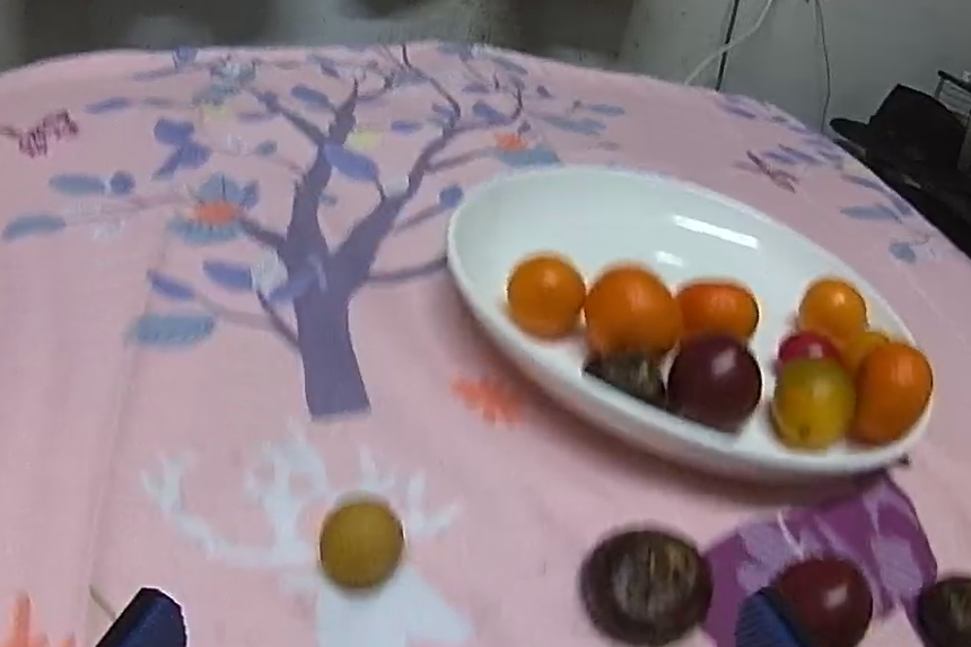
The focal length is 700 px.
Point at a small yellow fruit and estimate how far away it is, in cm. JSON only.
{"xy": [364, 538], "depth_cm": 20.1}
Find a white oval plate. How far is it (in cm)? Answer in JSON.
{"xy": [595, 216], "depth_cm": 39.6}
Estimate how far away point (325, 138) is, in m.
0.450
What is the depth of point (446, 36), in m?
1.025
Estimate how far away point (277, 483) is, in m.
0.233
